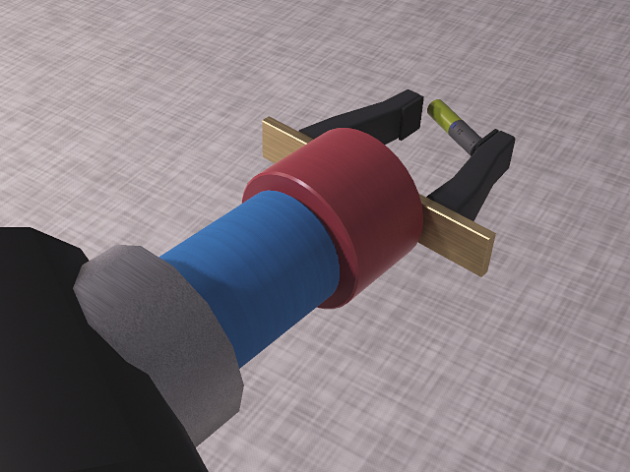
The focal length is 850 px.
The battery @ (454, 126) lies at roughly 0.44 m from the camera.
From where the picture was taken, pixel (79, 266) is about 0.31 m away.
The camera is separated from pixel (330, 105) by 1.01 m.
